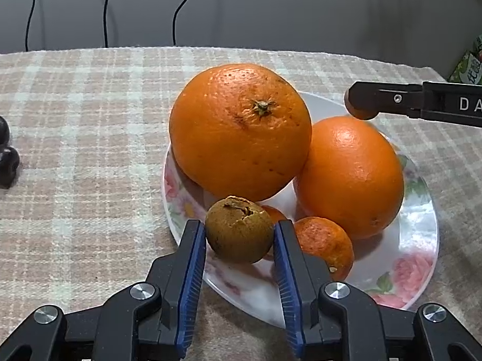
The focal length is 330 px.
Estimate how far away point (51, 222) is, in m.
0.16
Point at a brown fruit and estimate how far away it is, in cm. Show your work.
Position in the image: (238, 228)
Endpoints: (205, 230), (273, 230)
Size in pixels = 273 - 205 = 68 px
Real size: about 2.5 cm
Depth = focal length * real size / size in pixels = 330 * 2.5 / 68 = 12.1 cm
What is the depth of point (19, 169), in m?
0.18
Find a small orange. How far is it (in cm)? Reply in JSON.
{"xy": [323, 237], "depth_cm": 14.4}
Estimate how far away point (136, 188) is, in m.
0.20
